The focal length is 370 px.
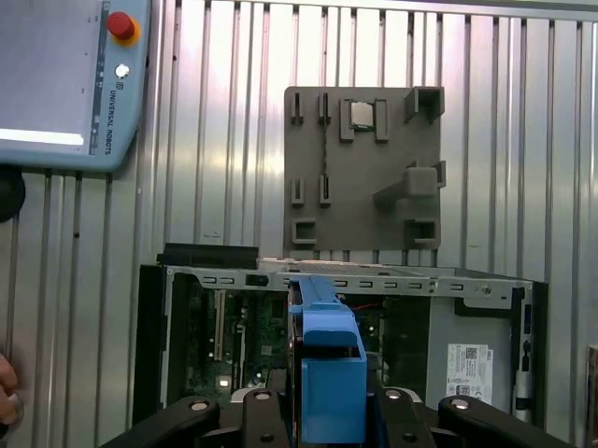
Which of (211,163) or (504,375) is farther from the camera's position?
(211,163)

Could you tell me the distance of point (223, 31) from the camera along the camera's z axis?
19.72 inches

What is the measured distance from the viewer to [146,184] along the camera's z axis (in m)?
0.493

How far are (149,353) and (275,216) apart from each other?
0.789ft

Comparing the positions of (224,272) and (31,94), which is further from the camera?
(31,94)

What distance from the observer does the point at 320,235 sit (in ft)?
1.604

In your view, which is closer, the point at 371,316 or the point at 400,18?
the point at 371,316

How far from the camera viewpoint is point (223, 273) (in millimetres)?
317

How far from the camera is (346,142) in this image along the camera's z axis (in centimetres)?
49.0

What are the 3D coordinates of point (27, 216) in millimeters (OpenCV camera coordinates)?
(-357, -16, 486)

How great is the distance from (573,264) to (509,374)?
0.869 ft

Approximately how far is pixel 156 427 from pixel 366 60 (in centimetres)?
51.5

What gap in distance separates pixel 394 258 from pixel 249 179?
0.221m

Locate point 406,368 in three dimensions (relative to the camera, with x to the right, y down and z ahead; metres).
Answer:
(0.117, 0.149, 0.392)

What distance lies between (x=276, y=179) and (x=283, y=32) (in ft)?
0.668

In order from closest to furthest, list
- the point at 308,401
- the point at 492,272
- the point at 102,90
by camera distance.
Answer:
the point at 308,401 → the point at 102,90 → the point at 492,272

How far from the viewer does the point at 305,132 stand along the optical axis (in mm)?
493

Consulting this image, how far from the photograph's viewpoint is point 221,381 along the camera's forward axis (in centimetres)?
46.9

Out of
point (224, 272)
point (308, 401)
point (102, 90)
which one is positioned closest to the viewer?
point (308, 401)

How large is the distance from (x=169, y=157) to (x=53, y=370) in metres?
0.320

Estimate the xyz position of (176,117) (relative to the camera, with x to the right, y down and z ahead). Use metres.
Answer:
(-0.162, -0.150, 0.497)

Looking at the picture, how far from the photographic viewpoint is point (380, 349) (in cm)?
46.8

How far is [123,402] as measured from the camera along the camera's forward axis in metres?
0.485
